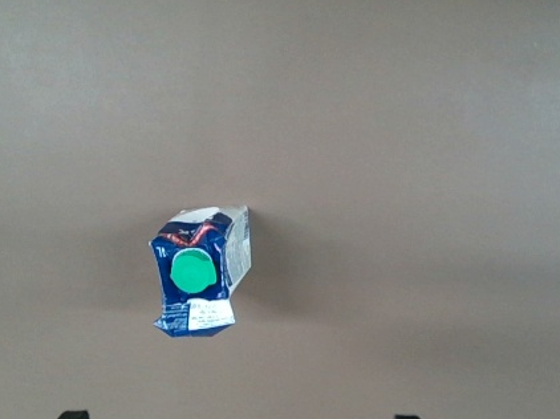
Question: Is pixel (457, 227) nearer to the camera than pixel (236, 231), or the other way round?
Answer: pixel (236, 231)

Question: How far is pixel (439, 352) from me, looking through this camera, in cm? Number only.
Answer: 58.2

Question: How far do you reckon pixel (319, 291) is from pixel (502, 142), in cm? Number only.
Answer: 25.5

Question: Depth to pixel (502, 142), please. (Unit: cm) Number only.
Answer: 55.2

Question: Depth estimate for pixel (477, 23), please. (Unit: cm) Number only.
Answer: 53.9

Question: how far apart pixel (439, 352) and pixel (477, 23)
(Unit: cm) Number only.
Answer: 36.0

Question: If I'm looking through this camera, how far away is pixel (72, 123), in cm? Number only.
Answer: 56.2

